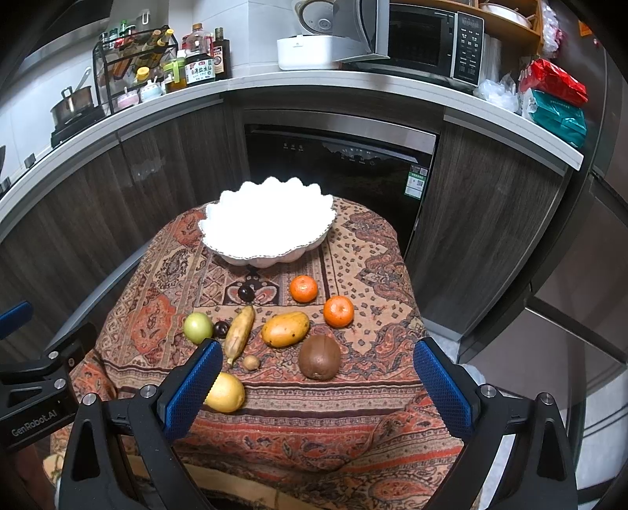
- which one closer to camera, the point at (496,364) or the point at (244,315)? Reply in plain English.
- Between the point at (496,364) and the point at (244,315), the one that comes first in depth is the point at (244,315).
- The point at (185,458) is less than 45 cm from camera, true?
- yep
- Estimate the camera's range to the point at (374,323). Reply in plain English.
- The photo places the point at (374,323) at a depth of 37.4 cm.
